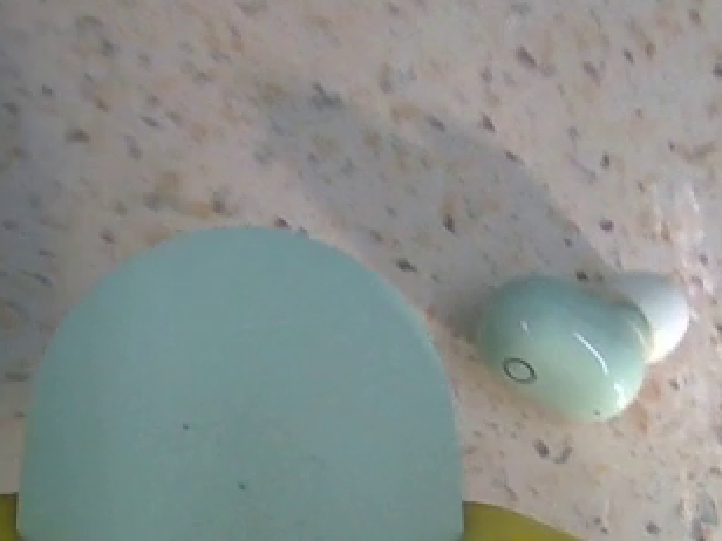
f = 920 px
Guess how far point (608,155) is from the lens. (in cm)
13.8 centimetres

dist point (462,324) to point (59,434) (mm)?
67 millimetres

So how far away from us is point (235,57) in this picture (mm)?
137 millimetres

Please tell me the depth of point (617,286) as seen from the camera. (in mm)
126 millimetres

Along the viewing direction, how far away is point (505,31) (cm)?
14.2 centimetres

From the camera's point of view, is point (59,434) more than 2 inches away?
yes

